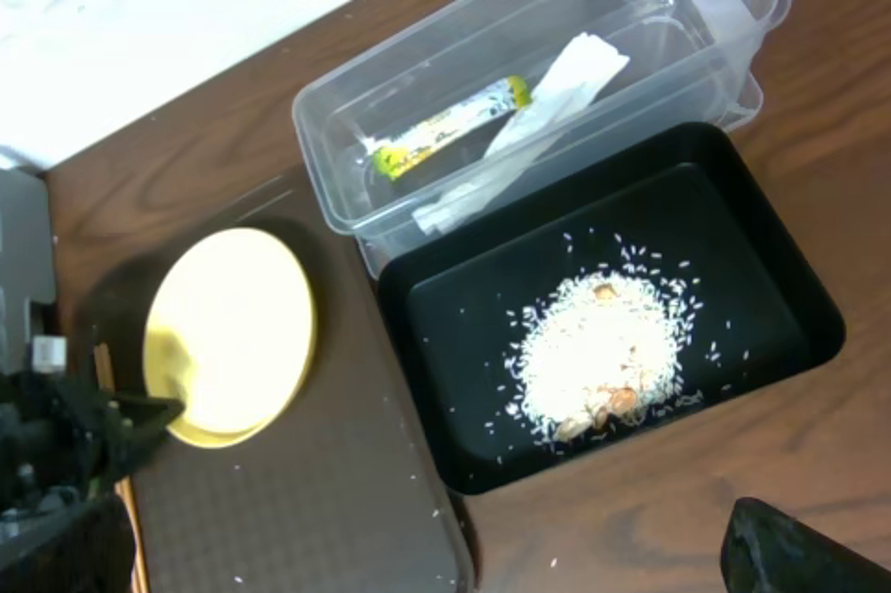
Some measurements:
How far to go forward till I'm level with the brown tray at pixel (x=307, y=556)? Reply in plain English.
The approach-axis offset between the TCP and the brown tray at pixel (x=307, y=556) is 27.6 centimetres.
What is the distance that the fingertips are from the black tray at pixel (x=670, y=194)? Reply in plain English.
The black tray at pixel (x=670, y=194) sits 42.0 centimetres from the gripper's fingertips.
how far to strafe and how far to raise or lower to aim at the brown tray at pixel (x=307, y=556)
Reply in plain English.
To face the brown tray at pixel (x=307, y=556) head-on, the hand should translate 8.8 centimetres left and 28.1 centimetres down.
